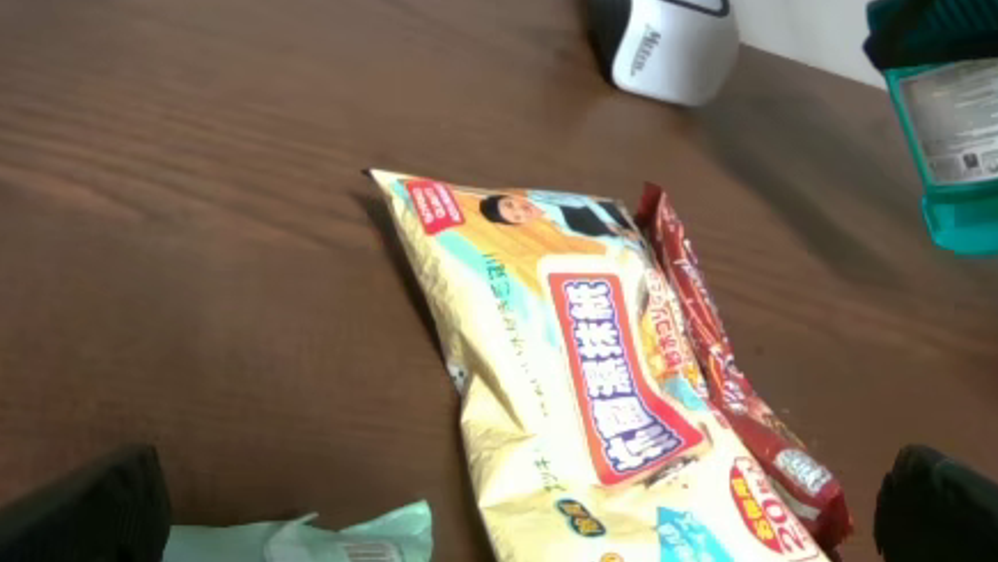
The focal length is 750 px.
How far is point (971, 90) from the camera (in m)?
0.328
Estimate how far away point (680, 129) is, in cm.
50.6
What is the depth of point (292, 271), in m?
0.295
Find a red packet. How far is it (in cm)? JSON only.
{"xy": [806, 485], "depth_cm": 27.6}
